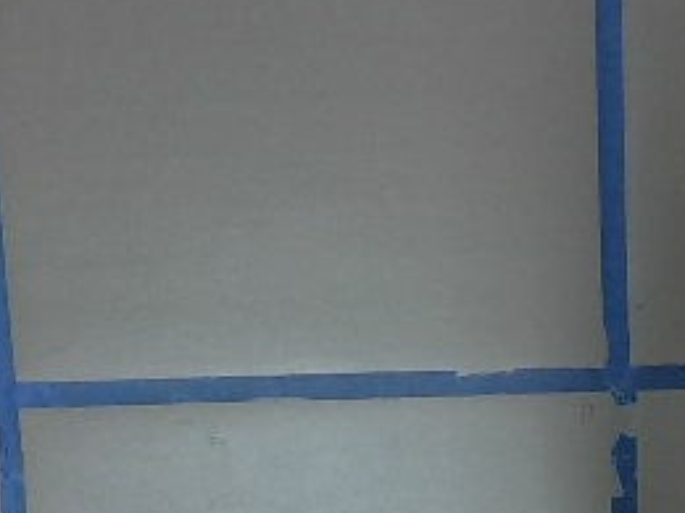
**Is the gap between the camera and the spot at pixel column 681, row 182 smaller than 100 centimetres? Return a boolean.**
true

**I'd like the distance from the camera to the spot at pixel column 56, row 69. Spell it out.**
forty-nine centimetres

**Estimate the distance between the camera and the spot at pixel column 77, row 380. Spell it out.**
forty-nine centimetres

**From this vantage point, how far off is the spot at pixel column 623, row 238? Spell it out.**
forty-six centimetres

**Work out how far the spot at pixel column 277, row 164 is from the camera's viewpoint. Spell it out.**
forty-eight centimetres

**Checking: how far is the spot at pixel column 51, row 109 from my camera right now? Spell it out.**
forty-nine centimetres

**distance from the spot at pixel column 51, row 109 to the spot at pixel column 541, row 114? Spell it out.**
nineteen centimetres

